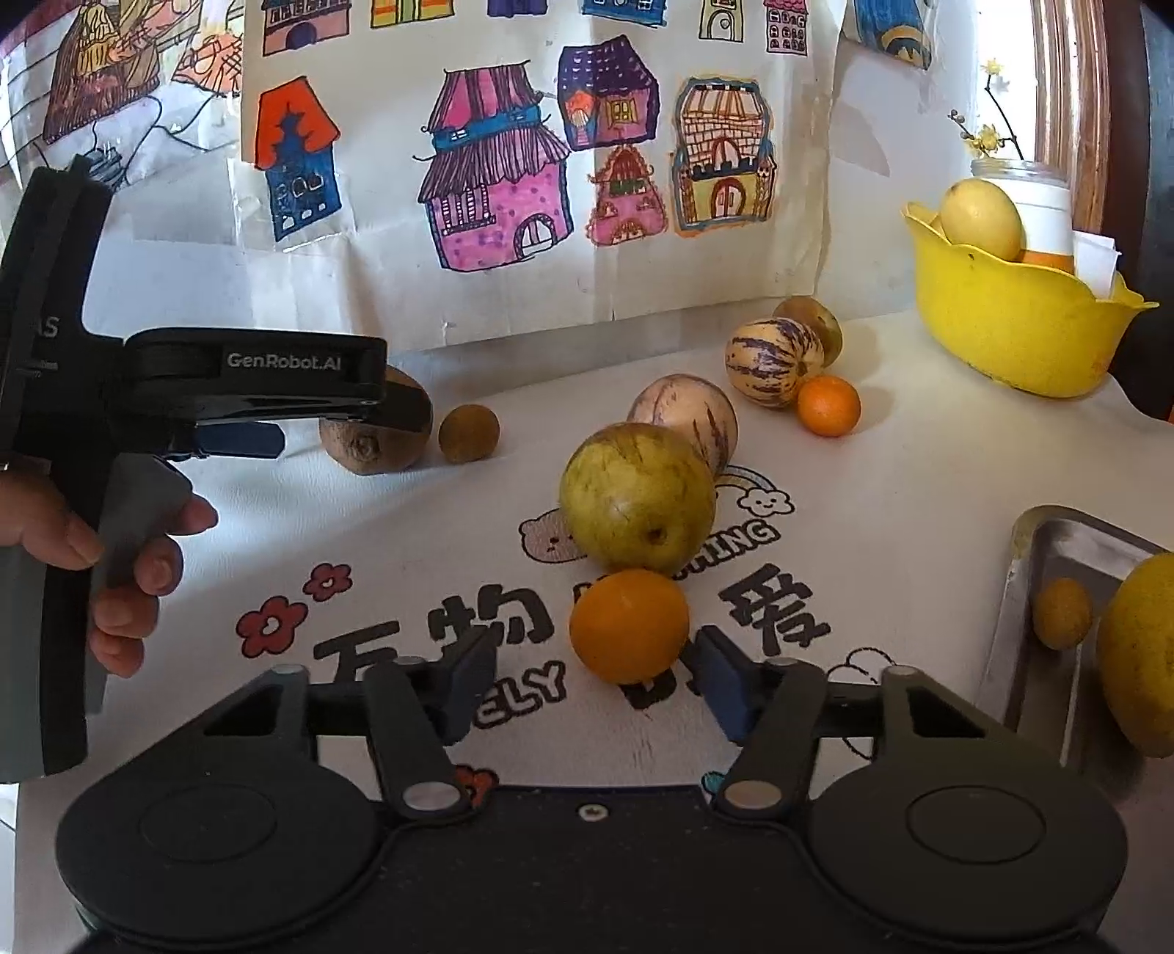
Prompt: Let's figure out how wide the small orange at (629, 624) is. [cm] A rough figure will do. Just the number.
Response: 4

Prompt: How far is the small orange at (629, 624) away from the yellow bowl at (1029, 326), in cm? A rough figure will do. Just the number.
Response: 32

Prompt: From where this photo was taken, how far away is the yellow bowl, in cm? A rough figure will do. Just the number.
Response: 25

